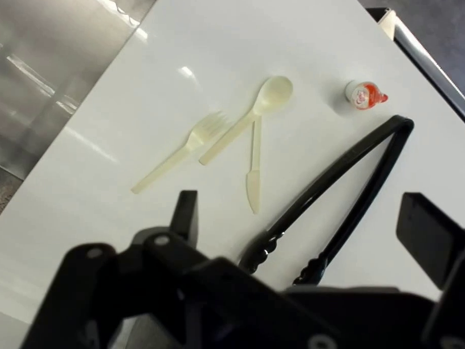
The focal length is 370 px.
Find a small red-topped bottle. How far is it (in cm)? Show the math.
Location: (365, 95)
Endpoints: (366, 81), (366, 109)
Span in pixels = 109 - 81 = 28 px
Real span: about 3.2 cm
Depth = focal length * real span / span in pixels = 370 * 3.2 / 28 = 42.3 cm
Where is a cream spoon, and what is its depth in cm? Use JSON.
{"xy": [275, 93], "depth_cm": 44.6}
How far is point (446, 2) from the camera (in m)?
1.397
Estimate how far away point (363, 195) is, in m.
0.517
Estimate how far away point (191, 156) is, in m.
0.462
